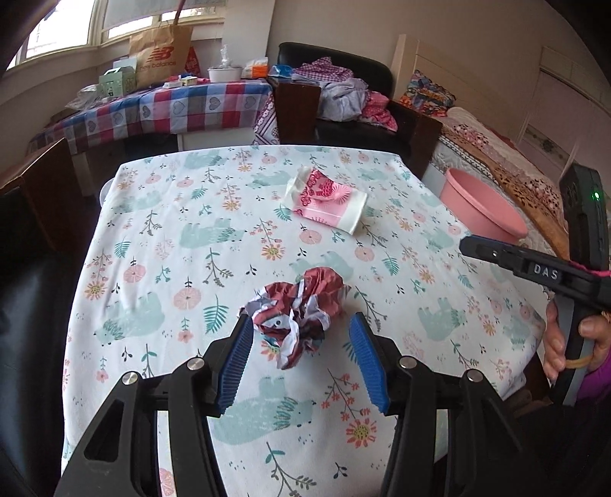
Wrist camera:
* **the checked-cloth table @ 172,107 depth from viewpoint:** 69 centimetres
* **the bin @ 481,207 depth from viewpoint:** 30 centimetres
* **depth of the crumpled red-and-white wrapper @ 302,302:** 15 centimetres
* **farthest of pixel 252,184 and the flattened pink paper cup @ 328,199:** pixel 252,184
* **Euclidean pixel 438,84–the crumpled red-and-white wrapper @ 302,302:** 206 centimetres
* **front-most of the floral tablecloth @ 172,268, the black armchair @ 347,132:** the floral tablecloth
* **distance camera to pixel 453,246:** 28 centimetres
* **far object pixel 456,241 vs pixel 232,364:** pixel 456,241
